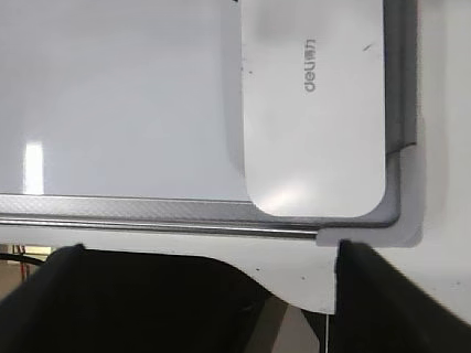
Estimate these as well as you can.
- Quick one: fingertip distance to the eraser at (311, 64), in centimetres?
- Approximately 14.1 centimetres
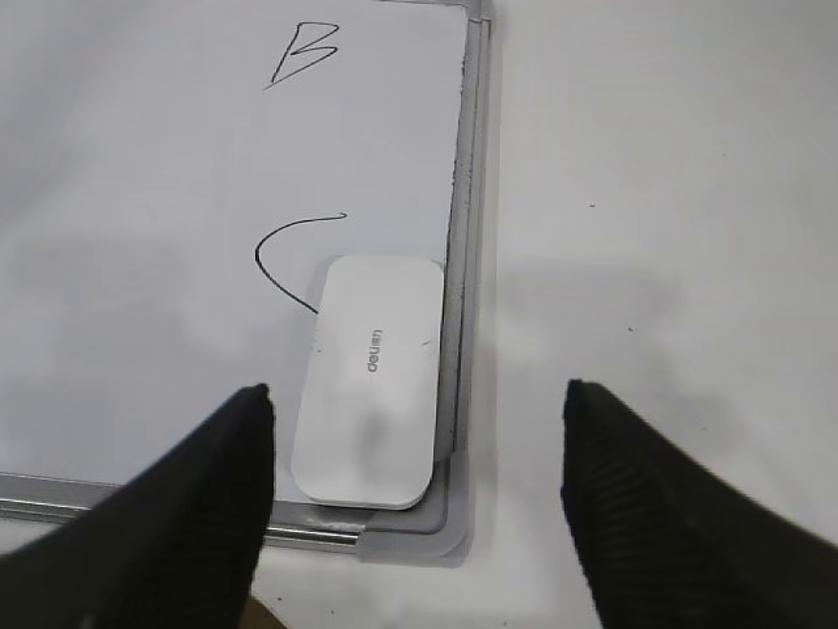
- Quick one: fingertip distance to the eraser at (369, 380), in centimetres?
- Approximately 17.5 centimetres
